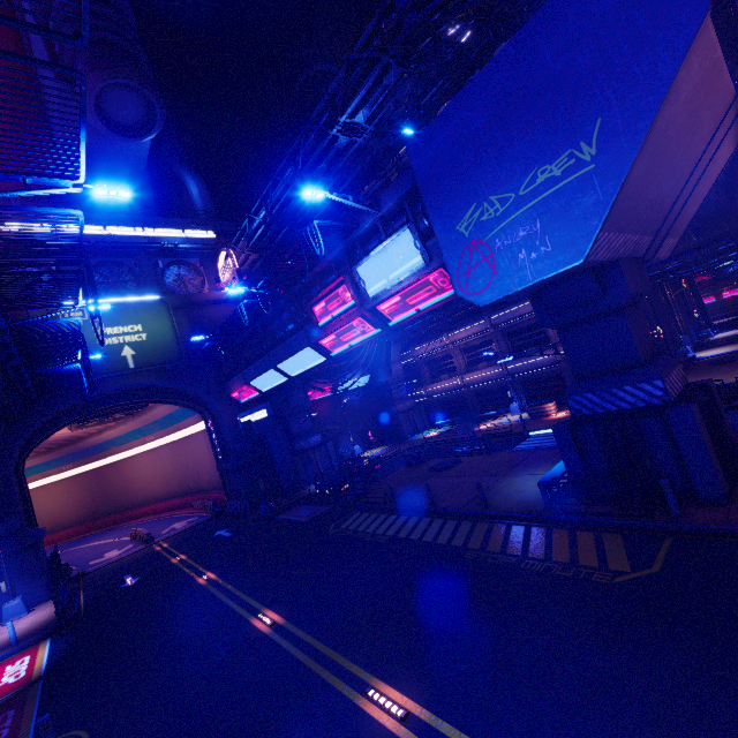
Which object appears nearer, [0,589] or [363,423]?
[0,589]

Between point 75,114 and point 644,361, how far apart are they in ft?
51.1

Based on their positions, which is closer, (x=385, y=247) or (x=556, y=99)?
(x=556, y=99)

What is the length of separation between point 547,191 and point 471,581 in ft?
35.9

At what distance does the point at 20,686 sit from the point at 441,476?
62.6 feet

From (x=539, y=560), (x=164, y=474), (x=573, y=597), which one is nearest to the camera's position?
(x=573, y=597)

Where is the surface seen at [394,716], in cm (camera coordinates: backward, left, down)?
(-707, -50, 666)

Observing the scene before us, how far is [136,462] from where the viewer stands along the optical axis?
150 ft

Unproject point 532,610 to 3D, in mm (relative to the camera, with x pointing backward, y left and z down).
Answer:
(-8688, -3842, 5688)

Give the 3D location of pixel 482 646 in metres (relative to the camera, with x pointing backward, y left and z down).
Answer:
(-8.09, -2.49, 6.08)

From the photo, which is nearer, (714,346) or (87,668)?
(87,668)

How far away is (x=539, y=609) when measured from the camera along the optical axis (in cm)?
866

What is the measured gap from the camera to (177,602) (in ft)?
52.4

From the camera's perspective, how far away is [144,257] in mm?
33219

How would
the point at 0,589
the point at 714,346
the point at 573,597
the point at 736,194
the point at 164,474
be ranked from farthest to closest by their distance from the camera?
the point at 164,474 → the point at 714,346 → the point at 736,194 → the point at 0,589 → the point at 573,597

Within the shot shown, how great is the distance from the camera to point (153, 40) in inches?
2072

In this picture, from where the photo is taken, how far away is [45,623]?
18.1m

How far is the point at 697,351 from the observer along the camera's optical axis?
35.6m

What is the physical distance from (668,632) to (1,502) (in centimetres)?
3163

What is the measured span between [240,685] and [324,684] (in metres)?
2.53

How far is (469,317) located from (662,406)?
1007 inches

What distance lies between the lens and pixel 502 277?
11.0 metres

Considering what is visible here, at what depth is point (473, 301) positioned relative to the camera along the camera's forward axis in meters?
11.9
